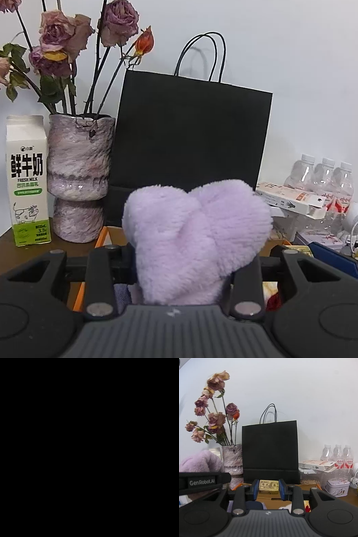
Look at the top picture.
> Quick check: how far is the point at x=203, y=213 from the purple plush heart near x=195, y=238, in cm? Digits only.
1.1
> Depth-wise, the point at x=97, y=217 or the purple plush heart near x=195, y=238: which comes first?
purple plush heart near x=195, y=238
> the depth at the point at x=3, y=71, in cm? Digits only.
28.1
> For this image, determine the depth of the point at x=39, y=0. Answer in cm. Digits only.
41.4
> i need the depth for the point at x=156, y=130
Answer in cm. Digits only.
40.6
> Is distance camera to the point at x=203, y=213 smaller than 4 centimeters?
no
